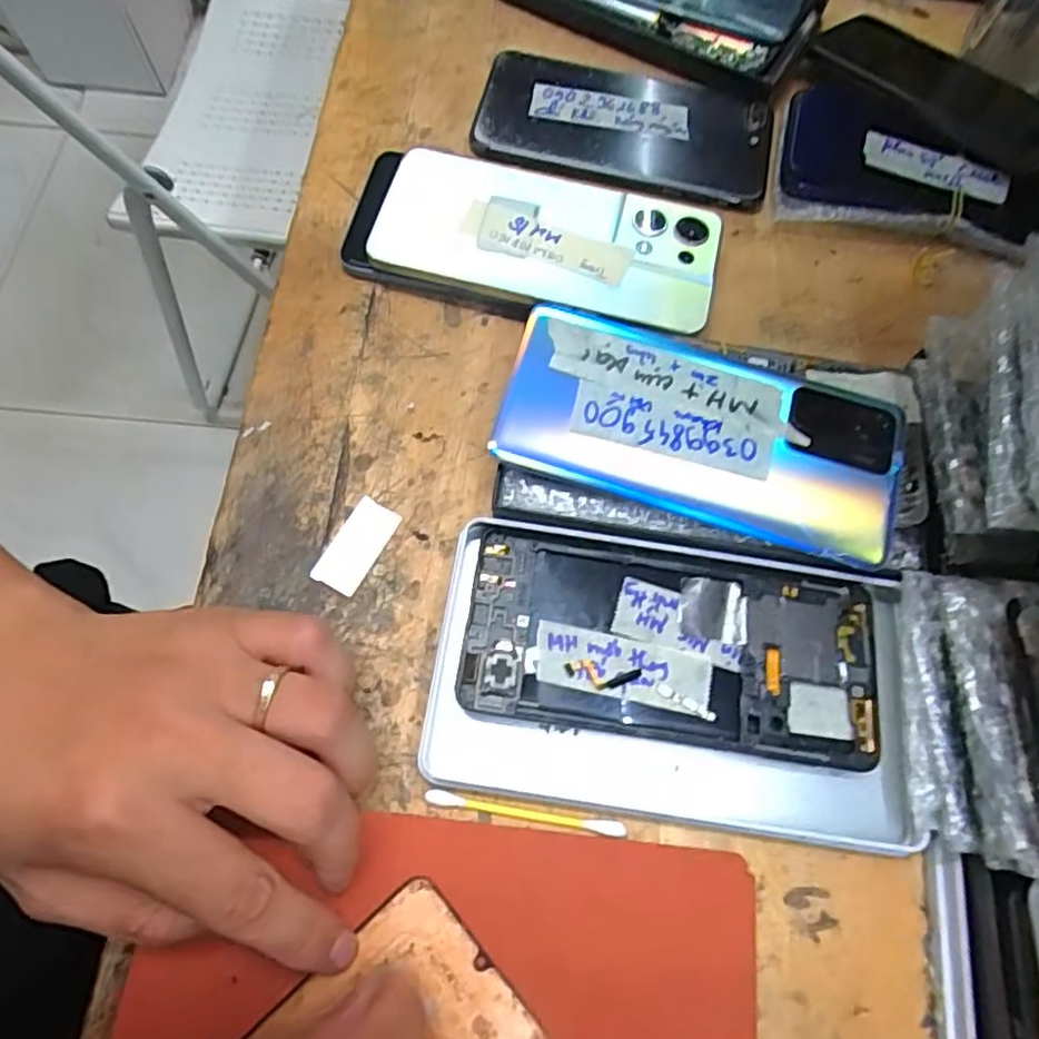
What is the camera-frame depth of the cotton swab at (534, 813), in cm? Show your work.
Opposite edges: (423, 796), (626, 830)
Real size across the view ≈ 7.4 cm
Size in the image = √((626 − 423)² + (830 − 796)²) = 206 px
Focal length ≈ 680 px
Depth = focal length × real size ÷ size in the image = 680 × 7.4 ÷ 206 = 24.4 cm
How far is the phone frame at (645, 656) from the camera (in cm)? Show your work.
Opposite edges: (467, 616), (876, 678)
Real size across the view ≈ 16.0 cm
Size in the image = √((876 − 467)² + (678 − 616)²) = 414 px
Depth = focal length × real size ÷ size in the image = 680 × 16.0 ÷ 414 = 26.3 cm
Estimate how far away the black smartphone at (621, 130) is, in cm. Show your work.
Opposite edges: (479, 101), (769, 161)
Real size across the view ≈ 15.2 cm
Size in the image = √((769 − 479)² + (161 − 101)²) = 296 px
Depth = focal length × real size ÷ size in the image = 680 × 15.2 ÷ 296 = 34.9 cm
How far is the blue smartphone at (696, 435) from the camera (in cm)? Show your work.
Opposite edges: (506, 382), (896, 501)
Real size across the view ≈ 16.4 cm
Size in the image = √((896 − 506)² + (501 − 382)²) = 408 px
Depth = focal length × real size ÷ size in the image = 680 × 16.4 ÷ 408 = 27.3 cm
